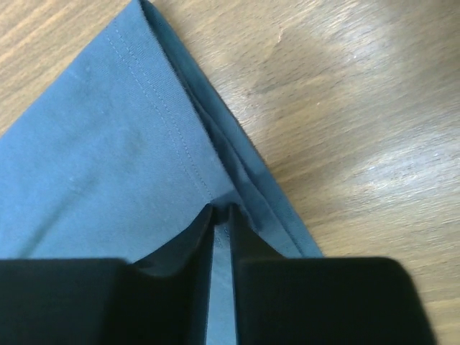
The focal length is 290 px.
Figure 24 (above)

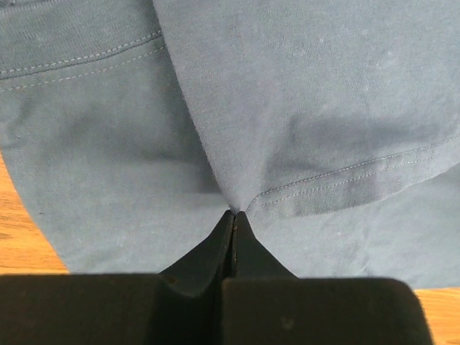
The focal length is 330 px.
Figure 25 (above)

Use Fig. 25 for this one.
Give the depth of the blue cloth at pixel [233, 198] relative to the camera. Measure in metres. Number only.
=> 0.18
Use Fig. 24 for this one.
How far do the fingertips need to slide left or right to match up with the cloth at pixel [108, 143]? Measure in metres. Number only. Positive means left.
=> 0.07
